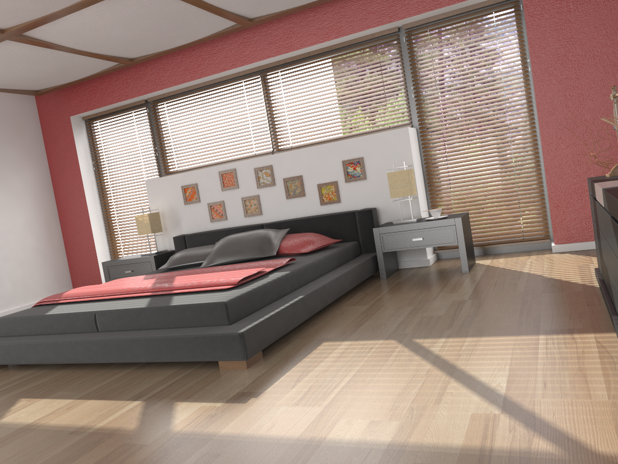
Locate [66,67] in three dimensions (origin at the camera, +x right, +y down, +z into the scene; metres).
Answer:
(-2.32, -1.57, 5.13)

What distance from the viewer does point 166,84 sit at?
560cm

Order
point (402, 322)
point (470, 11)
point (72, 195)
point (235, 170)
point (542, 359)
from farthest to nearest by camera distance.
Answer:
1. point (72, 195)
2. point (235, 170)
3. point (470, 11)
4. point (402, 322)
5. point (542, 359)

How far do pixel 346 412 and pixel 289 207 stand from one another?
10.9 ft

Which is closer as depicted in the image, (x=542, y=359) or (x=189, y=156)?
(x=542, y=359)

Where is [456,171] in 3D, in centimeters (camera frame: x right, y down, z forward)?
(129, -53, 468)

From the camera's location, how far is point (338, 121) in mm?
5070

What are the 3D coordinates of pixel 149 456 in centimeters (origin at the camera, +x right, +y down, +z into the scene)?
(-54, 76, 181)

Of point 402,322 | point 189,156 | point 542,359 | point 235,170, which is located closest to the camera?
point 542,359

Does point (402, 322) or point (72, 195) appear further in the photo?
point (72, 195)

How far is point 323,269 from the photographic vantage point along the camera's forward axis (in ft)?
12.7

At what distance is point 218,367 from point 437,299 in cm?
144

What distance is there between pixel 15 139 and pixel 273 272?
423 centimetres

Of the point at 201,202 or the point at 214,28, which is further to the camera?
the point at 201,202

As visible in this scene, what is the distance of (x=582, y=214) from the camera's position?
13.7 feet

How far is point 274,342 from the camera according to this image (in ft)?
9.76

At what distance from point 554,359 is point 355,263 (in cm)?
221

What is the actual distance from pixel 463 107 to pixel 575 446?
3601 millimetres

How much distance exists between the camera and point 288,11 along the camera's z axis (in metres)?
4.63

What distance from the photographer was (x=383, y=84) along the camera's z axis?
4835 millimetres

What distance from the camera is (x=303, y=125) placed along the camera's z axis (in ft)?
17.2

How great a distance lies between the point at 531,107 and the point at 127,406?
3.78 m

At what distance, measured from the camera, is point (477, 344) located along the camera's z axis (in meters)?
2.40
